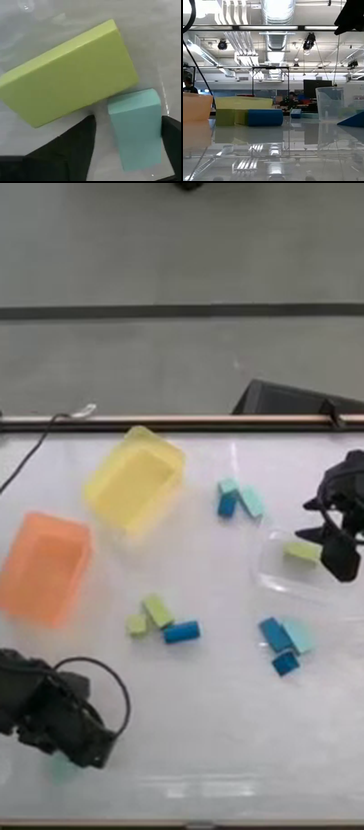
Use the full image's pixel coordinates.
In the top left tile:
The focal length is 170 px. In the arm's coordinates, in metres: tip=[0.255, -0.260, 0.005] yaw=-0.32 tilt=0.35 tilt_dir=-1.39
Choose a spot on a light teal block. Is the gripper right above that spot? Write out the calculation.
Light teal block: pixel (136, 127)
Where the gripper would land: (128, 122)
Offset right in the picture ≈ 0.000 m
Offset up in the picture ≈ 0.010 m, ignoring height (the point only appears below the landing spot because of the viewpoint)
Picture right, in the arm's axes = (cos(yaw), sin(yaw)) = (cos(-0.32), sin(-0.32)) = (0.949, -0.315)
Picture up, in the arm's axes = (-sin(yaw), cos(yaw)) = (0.315, 0.949)
Move = offset right · picture right + offset up · picture up = 0.000 · (0.949, -0.315) + 0.010 · (0.315, 0.949) = (0.003, 0.009) m
New position = tip + move = (0.255, -0.260) + (0.003, 0.009) = (0.258, -0.251) m
Distance to move = √(0.003² + 0.009²) = 0.009 m
Lined up (within 0.02 m)? 0.009 < 0.02, so yes
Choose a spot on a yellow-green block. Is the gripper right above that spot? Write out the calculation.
Yellow-green block: pixel (66, 79)
Where the gripper would land: (128, 122)
Offset right in the picture ≈ -0.033 m
Offset up in the picture ≈ 0.043 m
Picture right, in the arm's axes = (cos(yaw), sin(yaw)) = (cos(-0.32), sin(-0.32)) = (0.949, -0.315)
Picture up, in the arm's axes = (-sin(yaw), cos(yaw)) = (0.315, 0.949)
Move = offset right · picture right + offset up · picture up = -0.033 · (0.949, -0.315) + 0.043 · (0.315, 0.949) = (-0.018, 0.051) m
New position = tip + move = (0.255, -0.260) + (-0.018, 0.051) = (0.237, -0.209) m
Distance to move = √((-0.018)² + 0.051²) = 0.054 m
Lined up (within 0.02 m)? 0.054 ≥ 0.02, so no
